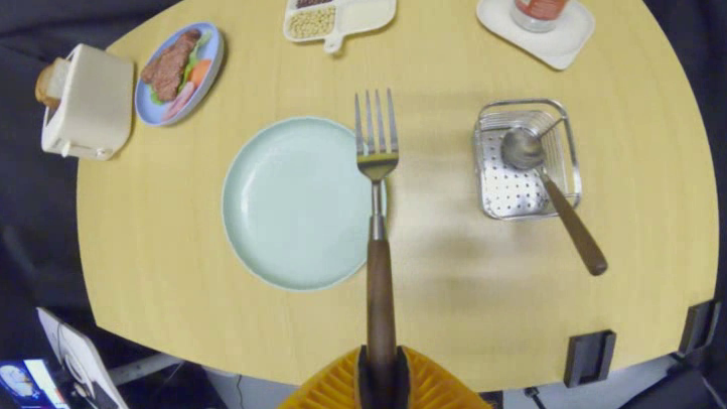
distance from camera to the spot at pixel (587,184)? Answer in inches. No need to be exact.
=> 11 in
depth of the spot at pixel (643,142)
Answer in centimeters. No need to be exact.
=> 26 cm
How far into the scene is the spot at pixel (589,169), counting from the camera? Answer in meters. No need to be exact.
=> 0.28 m
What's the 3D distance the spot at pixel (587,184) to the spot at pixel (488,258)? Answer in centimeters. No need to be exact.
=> 14 cm
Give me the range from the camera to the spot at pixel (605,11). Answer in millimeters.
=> 276 mm
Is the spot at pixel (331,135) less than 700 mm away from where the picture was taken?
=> yep
